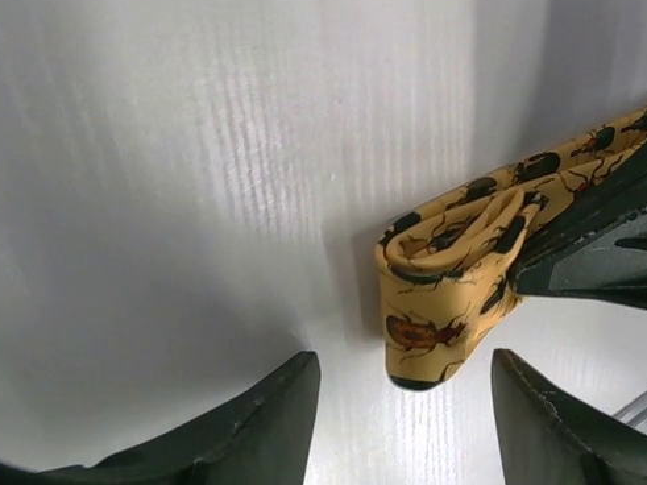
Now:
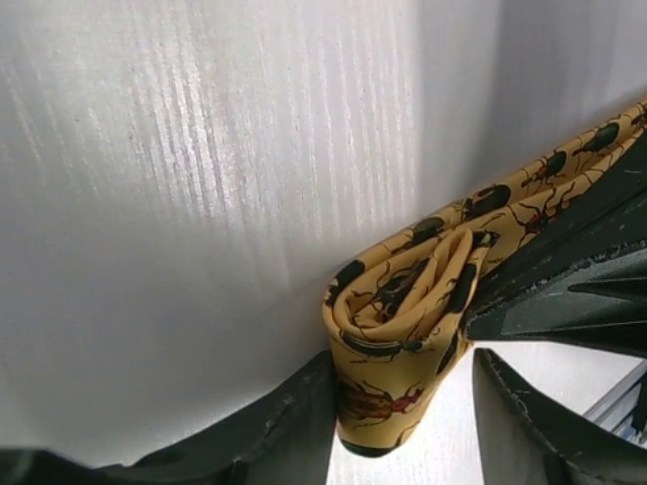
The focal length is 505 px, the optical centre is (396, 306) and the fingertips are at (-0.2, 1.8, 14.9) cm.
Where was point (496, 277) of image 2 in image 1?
[545, 233]
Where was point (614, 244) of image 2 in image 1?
out of view
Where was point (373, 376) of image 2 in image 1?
[419, 306]
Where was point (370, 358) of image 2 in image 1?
[415, 286]
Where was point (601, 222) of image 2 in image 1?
out of view
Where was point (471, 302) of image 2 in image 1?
[519, 253]
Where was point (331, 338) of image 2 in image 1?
[379, 272]
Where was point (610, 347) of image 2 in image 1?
out of view
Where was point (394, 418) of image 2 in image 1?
[438, 350]
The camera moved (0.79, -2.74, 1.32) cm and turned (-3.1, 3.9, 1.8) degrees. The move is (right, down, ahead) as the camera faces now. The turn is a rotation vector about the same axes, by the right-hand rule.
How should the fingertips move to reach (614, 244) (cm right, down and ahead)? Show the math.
Same point in image 1: out of view, so can't triangulate
Depth ≈ 13.1 cm
Right of the camera = (x - centre x) × depth / focal length = (614 - 396) × 13.1 / 505 = 5.7 cm
Down from the camera = (y - centre y) × depth / focal length = (244 - 306) × 13.1 / 505 = -1.6 cm
Offset = (right, down, depth) - fingertips = (5.7, -1.6, 13.1) - (-0.2, 1.8, 14.9) = (5.9, -3.4, -1.8) cm
Between the fingers? no
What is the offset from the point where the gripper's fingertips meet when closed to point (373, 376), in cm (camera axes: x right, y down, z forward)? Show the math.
Same point in image 1: (419, 306)
Lens distortion: small
Without the rotation = (419, 306) rotated by (3.1, -3.9, -1.8) degrees = (384, 278)
Disparity in y = 278 - 376 = -98 px
Pixels from centre = 278 - 306 = -28 px
Depth = (focal length × move down - pixels from centre × move ahead) / disparity = (505 × (-2.74) - (-28) × 1.32) / (-98) = (-1383.7 - (-36.96)) / (-98) = -1346.74 / (-98) = 13.7 cm
Right of the camera = (x - centre x) × depth / focal length = (373 - 396) × 13.7 / 505 = -0.6 cm
Down from the camera = (y - centre y) × depth / focal length = (376 - 306) × 13.7 / 505 = 1.9 cm
Offset = (right, down, depth) - fingertips = (-0.6, 1.9, 13.7) - (-0.2, 1.8, 14.9) = (-0.4, 0.1, -1.2) cm
Between the fingers? yes
